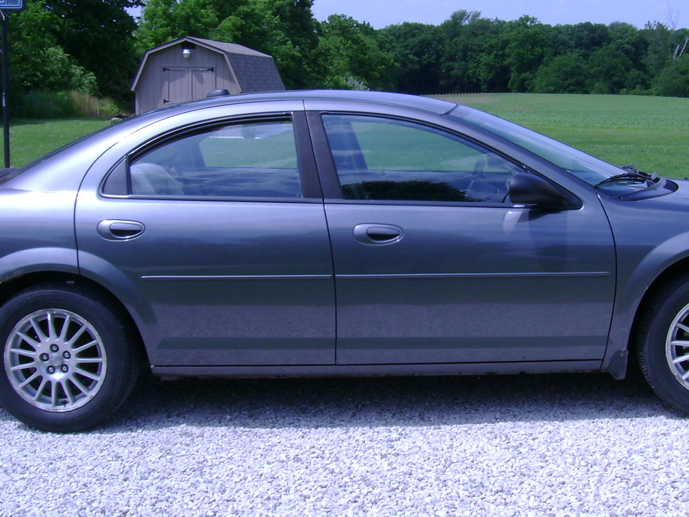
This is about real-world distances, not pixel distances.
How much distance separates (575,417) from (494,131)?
4.67ft

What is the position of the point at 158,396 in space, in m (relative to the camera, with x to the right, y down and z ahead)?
(-0.97, 0.71, 4.98)

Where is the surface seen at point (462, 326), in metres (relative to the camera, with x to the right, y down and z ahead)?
(0.54, 0.31, 4.24)

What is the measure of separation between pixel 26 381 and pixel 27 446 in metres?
0.29

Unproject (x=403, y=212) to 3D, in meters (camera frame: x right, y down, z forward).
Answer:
(0.27, -0.21, 4.23)

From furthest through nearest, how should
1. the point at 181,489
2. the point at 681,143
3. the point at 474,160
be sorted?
the point at 681,143 > the point at 474,160 > the point at 181,489

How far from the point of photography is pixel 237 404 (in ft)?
15.8

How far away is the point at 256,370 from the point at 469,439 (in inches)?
40.4

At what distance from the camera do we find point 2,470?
411 centimetres

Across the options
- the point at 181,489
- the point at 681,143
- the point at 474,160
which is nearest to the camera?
the point at 181,489

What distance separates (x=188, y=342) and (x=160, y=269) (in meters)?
0.36

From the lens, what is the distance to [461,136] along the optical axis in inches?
173

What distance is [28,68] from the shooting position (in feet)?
139

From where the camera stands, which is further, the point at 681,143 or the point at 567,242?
the point at 681,143

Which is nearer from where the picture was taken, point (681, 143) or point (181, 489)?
point (181, 489)

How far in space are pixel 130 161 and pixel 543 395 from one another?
7.71ft

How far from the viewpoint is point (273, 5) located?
70.4 metres

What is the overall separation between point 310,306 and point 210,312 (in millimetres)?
458

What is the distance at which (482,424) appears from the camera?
4380 millimetres

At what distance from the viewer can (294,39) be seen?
72471 mm

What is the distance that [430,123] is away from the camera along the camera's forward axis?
4.43 metres

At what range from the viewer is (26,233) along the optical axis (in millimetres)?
4334
